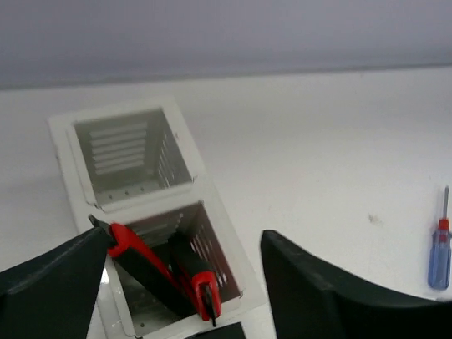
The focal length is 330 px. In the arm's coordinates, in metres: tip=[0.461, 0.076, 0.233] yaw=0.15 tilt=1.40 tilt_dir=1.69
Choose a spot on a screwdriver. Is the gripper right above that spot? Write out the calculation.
Screwdriver: at (441, 250)
Where the gripper would land: (159, 290)
Error right in the image ≈ 0.367 m
Error up in the image ≈ 0.090 m
Image right, in the arm's axes = (cos(yaw), sin(yaw)) = (cos(0.15), sin(0.15)) = (0.989, 0.149)
Image up, in the arm's axes = (-sin(yaw), cos(yaw)) = (-0.149, 0.989)
Move = error right * image right + error up * image up = 0.367 * (0.989, 0.149) + 0.090 * (-0.149, 0.989) = (0.350, 0.144) m
Goal = tip + move = (0.461, 0.076) + (0.350, 0.144) = (0.811, 0.220) m
Distance to move = sqrt(0.350^2 + 0.144^2) = 0.378 m
Lined up (within 0.02 m)? 0.378 >= 0.02, so no
